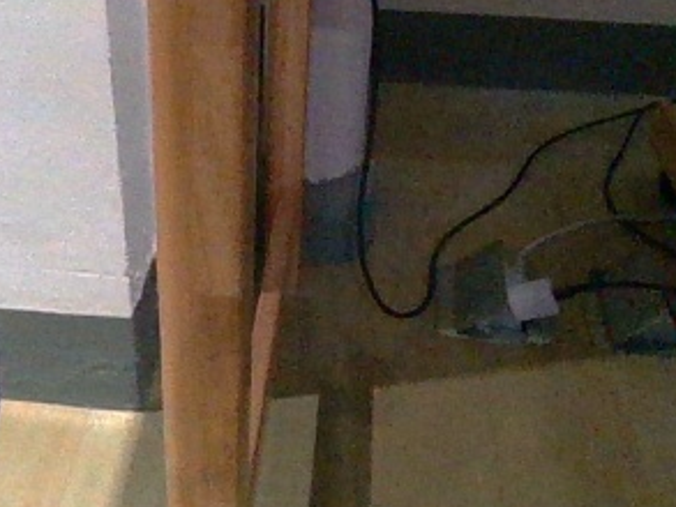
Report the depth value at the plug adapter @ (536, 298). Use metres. Looks like 1.081 metres.
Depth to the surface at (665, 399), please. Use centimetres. It's 105.5 centimetres away.
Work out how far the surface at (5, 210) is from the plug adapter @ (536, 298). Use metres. About 0.615 metres.
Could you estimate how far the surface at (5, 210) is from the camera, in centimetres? Estimated at 72.4 centimetres.
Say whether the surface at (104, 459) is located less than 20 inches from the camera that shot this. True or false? False
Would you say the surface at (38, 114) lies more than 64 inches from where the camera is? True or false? False
